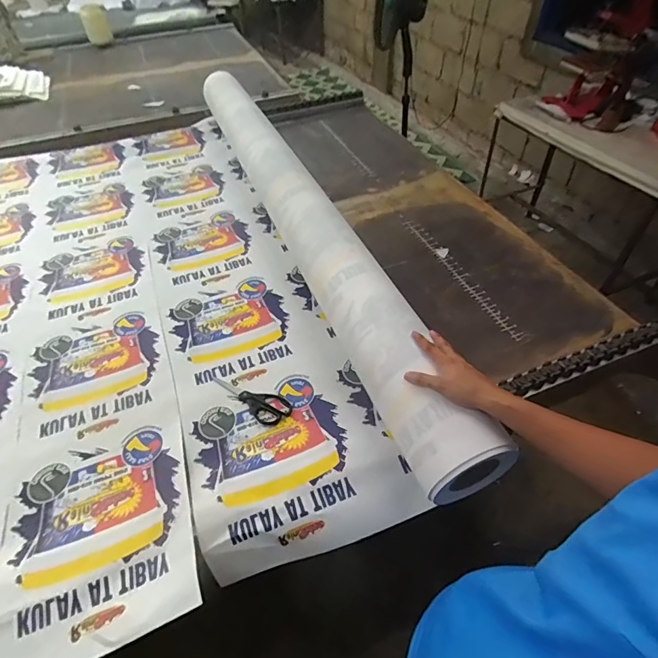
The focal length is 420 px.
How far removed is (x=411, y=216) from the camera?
1.291 m

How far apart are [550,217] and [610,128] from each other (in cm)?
86.8

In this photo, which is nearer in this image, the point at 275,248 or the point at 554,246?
the point at 275,248

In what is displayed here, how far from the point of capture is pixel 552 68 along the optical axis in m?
2.104

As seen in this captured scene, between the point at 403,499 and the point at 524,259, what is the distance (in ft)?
2.348

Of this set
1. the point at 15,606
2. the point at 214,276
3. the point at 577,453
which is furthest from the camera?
the point at 214,276

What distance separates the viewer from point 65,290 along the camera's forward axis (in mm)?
1152

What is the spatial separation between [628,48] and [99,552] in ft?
7.143

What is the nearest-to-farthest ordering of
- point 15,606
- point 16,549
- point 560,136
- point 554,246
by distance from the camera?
1. point 15,606
2. point 16,549
3. point 560,136
4. point 554,246

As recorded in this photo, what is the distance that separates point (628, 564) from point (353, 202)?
1.227 meters

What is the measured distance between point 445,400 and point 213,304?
26.51 inches

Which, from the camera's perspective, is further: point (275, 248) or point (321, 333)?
point (275, 248)

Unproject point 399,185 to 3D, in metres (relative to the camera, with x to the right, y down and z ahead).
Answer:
(0.244, -0.494, 1.448)

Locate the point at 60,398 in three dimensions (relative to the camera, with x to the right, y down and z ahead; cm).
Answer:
(-57.6, 14.9, 90.0)

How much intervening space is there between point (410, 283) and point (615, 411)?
1.179 metres

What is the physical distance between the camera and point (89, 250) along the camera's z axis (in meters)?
1.268

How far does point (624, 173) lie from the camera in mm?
1555

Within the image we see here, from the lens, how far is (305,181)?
114.1 cm

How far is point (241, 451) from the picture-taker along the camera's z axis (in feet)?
2.623

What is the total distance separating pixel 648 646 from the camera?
0.215m

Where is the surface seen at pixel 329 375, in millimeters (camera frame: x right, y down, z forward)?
(1, 101, 915)

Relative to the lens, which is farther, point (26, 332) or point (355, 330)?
point (26, 332)

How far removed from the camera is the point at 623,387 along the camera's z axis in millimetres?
1805
